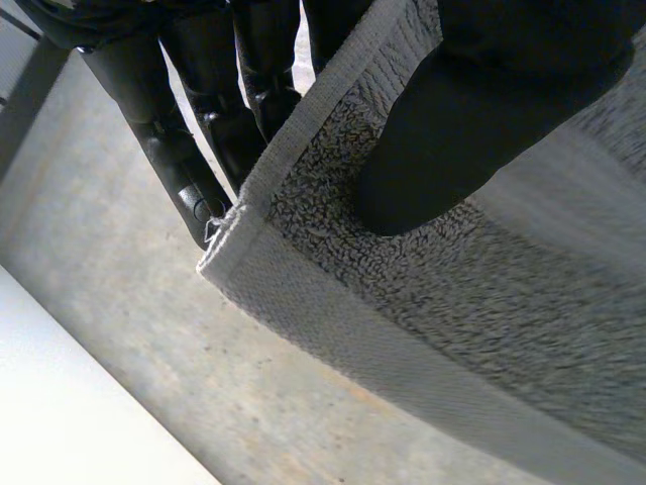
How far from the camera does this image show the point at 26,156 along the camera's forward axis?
1.111m

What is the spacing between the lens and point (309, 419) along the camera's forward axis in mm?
547

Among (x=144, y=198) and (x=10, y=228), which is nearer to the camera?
(x=144, y=198)

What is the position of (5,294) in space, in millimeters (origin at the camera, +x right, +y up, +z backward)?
(-713, -109, -879)

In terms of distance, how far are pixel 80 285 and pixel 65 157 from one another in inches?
15.20

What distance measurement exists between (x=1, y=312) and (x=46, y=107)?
64.1 cm

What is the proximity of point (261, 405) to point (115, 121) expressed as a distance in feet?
2.548

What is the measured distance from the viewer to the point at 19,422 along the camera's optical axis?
56.9 centimetres

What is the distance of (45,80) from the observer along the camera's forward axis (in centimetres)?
114.1

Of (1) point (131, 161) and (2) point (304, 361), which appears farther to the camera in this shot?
(1) point (131, 161)

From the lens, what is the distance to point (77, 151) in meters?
1.002

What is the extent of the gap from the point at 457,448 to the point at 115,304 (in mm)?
669

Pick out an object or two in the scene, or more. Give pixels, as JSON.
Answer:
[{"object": "towel", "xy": [424, 302]}]

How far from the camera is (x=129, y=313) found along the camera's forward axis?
0.761 m

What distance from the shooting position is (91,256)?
0.862 metres

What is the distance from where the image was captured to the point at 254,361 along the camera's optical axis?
0.610 m

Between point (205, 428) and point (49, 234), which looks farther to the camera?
point (49, 234)

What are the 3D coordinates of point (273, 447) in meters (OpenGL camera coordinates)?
(-0.072, -0.286, -0.560)
